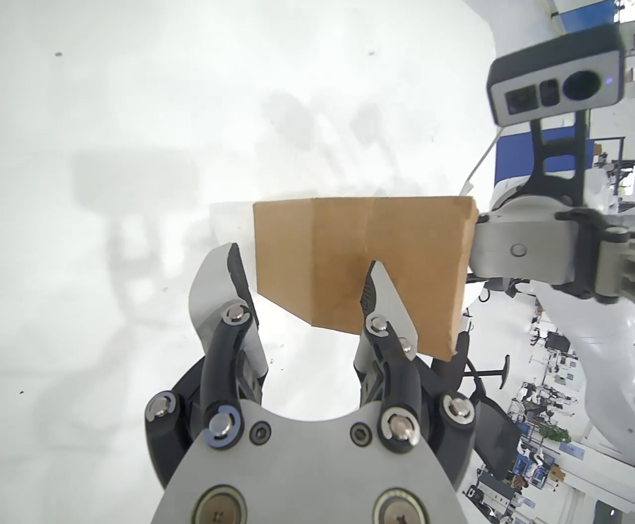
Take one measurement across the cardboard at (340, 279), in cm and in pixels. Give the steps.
True span ≈ 15.1 cm
Edges: (257, 280), (464, 278)
Span in the image = √((464 - 257)² + (280 - 278)²) = 207 px
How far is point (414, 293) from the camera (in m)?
0.130
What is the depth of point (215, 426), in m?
0.056
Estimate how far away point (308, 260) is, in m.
0.148
